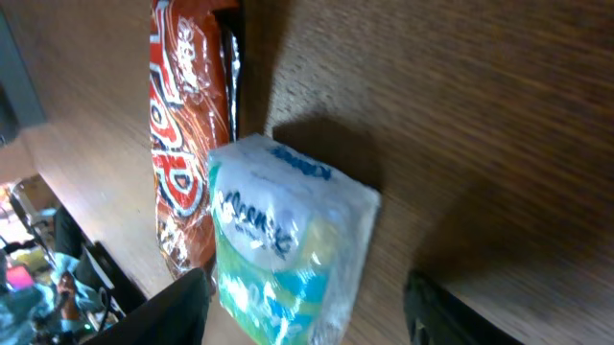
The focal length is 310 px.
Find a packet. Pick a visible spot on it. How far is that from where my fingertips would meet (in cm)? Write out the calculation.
Where the fingertips would meet: at (303, 285), depth ≈ 9.5 cm
Packet: at (293, 211), depth ≈ 8.3 cm
Ahead = object depth - fingertip depth = 8.3 - 9.5 = -1.2 cm
Right of the fingertips ≈ -0.3 cm
Down from the fingertips ≈ -2.4 cm
Straight-line distance = √(ahead² + right² + down²) = √((-1.2)² + (-0.3)² + (-2.4)²) = 2.7 cm
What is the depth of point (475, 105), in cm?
7.0
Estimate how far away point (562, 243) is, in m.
0.069
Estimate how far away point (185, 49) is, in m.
0.103
